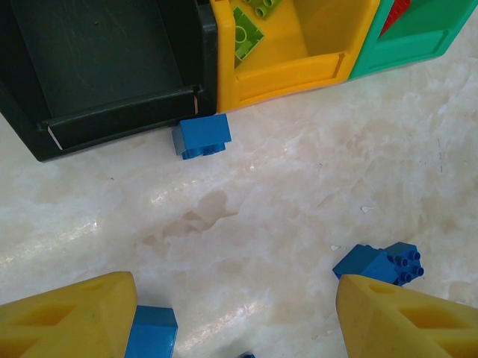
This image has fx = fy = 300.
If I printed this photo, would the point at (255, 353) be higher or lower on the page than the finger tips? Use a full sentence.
In the photo, the point at (255, 353) appears lower than the finger tips.
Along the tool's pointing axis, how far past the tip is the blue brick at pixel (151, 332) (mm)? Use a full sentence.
Projected onto the approach axis, the distance from the fingertips to the blue brick at pixel (151, 332) comes to 63 millimeters.
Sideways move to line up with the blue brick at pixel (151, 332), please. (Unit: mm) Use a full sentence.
Compared with the fingertips, the blue brick at pixel (151, 332) sits off to the side by 58 millimeters left.
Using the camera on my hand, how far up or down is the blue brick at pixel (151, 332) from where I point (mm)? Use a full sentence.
In the wrist view, the vertical jog that puts the tool tip in line with the blue brick at pixel (151, 332) is 107 millimeters down.
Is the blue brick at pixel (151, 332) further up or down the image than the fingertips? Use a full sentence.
In the image, the blue brick at pixel (151, 332) appears further down.
